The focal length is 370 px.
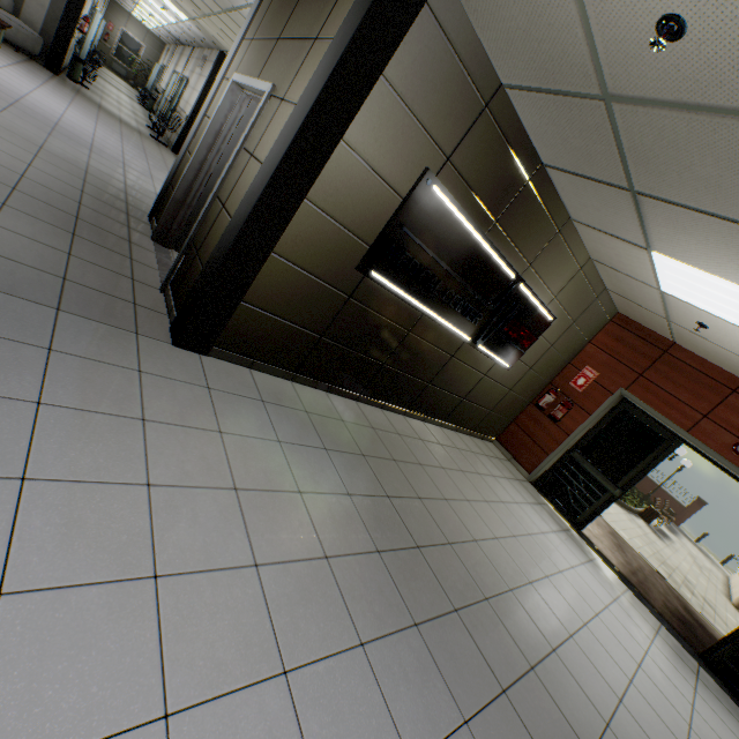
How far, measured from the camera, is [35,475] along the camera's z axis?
164 cm

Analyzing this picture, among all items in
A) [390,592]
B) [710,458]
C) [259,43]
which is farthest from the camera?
[710,458]

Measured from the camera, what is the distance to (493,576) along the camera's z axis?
337 centimetres

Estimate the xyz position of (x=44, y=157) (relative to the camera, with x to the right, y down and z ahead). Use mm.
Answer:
(-4113, -2681, 4676)

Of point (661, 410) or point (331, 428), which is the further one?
point (661, 410)

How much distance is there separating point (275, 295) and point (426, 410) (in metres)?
3.16

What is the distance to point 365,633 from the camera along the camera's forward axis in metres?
2.04

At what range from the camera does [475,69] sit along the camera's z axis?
2920 millimetres

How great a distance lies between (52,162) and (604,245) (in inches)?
275

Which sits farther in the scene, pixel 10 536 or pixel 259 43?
pixel 259 43

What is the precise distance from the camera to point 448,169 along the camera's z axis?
334 centimetres

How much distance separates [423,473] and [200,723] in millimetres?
3122

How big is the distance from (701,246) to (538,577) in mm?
3504

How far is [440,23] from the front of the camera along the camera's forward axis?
2.62 m

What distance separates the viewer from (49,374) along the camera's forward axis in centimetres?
210

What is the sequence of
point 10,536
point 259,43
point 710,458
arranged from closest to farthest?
point 10,536
point 259,43
point 710,458

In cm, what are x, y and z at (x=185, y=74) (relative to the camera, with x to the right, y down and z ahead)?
(-732, -1173, 1469)

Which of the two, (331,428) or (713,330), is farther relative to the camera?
(713,330)

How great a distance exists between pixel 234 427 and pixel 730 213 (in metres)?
3.83

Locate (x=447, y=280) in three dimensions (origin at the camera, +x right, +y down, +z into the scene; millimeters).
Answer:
(863, -991, 4090)

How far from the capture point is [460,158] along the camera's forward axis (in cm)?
333

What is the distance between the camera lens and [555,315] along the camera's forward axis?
18.7 feet

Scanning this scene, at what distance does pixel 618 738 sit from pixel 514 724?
47.1 inches
